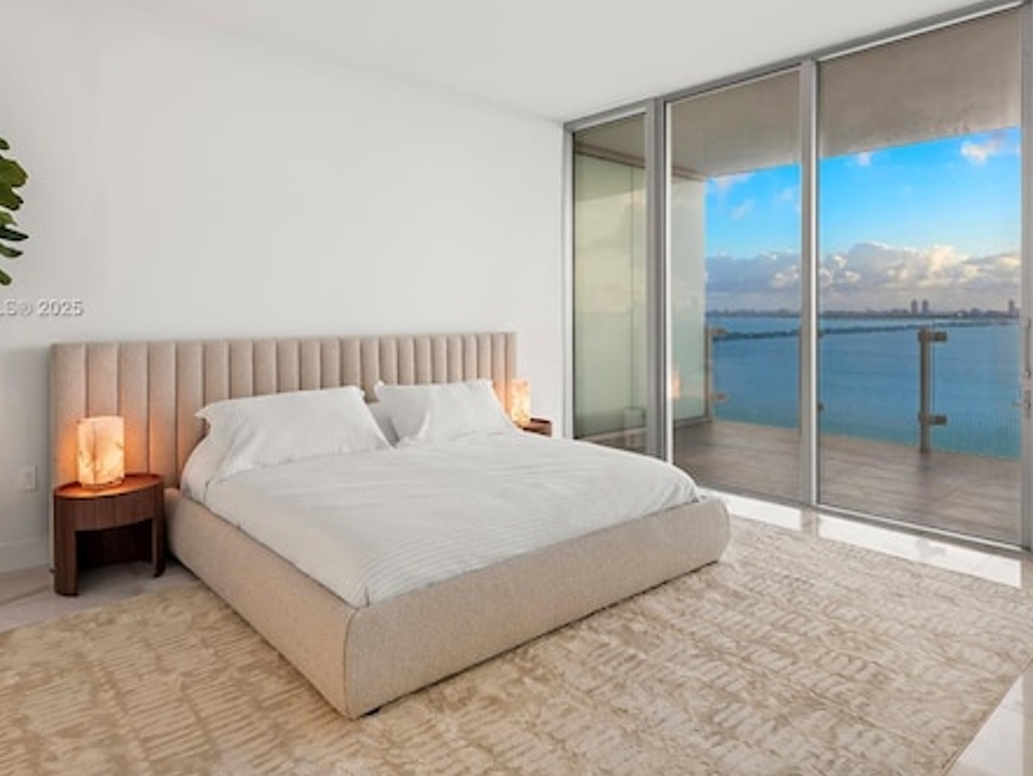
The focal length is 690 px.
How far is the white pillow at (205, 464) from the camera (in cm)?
329.3
